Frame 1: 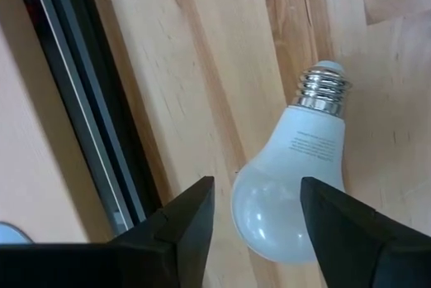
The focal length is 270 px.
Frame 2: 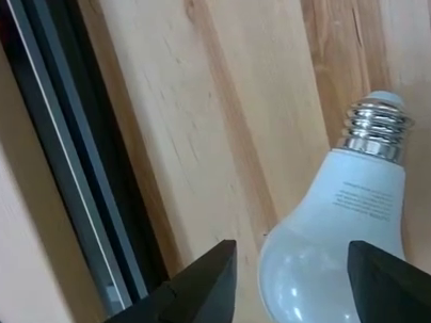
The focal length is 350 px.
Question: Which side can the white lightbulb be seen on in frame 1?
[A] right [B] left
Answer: [A]

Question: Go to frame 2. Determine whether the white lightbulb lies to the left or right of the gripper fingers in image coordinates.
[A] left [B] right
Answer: [B]

